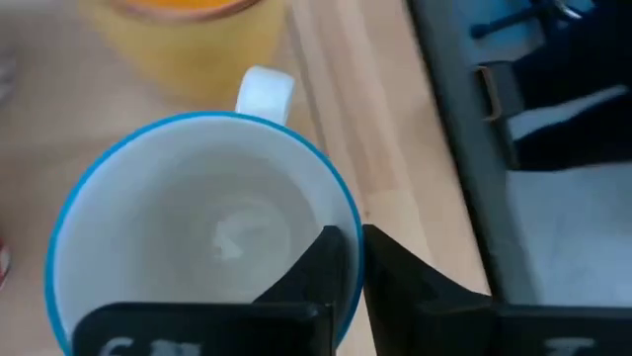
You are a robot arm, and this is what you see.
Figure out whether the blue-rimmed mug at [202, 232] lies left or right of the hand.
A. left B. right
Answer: A
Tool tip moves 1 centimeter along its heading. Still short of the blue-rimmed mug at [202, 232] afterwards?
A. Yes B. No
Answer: A
